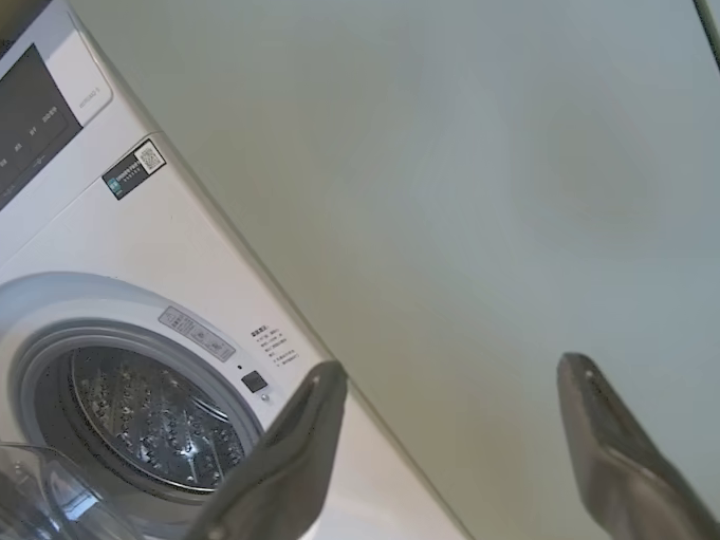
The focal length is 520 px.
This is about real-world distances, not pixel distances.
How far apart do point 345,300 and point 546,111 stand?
0.250 meters

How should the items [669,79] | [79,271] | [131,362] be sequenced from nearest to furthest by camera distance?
[669,79] → [79,271] → [131,362]

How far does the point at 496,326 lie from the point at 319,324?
0.175 m

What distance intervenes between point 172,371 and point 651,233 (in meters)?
0.545

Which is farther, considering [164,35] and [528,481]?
[528,481]

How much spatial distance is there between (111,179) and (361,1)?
280 millimetres

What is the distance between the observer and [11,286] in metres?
0.609

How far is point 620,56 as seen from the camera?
376mm

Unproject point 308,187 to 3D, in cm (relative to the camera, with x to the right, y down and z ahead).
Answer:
(-4.4, -7.1, 47.7)

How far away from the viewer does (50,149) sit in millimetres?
525

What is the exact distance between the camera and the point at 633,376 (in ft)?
1.518

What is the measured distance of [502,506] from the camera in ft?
1.842

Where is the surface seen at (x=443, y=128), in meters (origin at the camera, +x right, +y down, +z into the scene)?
(0.069, -0.116, 0.429)

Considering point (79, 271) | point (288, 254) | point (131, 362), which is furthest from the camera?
point (131, 362)

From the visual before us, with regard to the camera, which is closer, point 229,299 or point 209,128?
point 209,128

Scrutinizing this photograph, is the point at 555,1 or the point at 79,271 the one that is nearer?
the point at 555,1

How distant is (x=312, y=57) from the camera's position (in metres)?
0.434

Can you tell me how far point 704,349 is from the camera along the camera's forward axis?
43.4 centimetres

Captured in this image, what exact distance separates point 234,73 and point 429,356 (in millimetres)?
305

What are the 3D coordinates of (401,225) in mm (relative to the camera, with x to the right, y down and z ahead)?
(38, -39, 468)

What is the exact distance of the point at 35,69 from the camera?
1.643ft

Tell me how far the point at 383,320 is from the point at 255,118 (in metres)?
0.212

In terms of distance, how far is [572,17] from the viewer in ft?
1.234
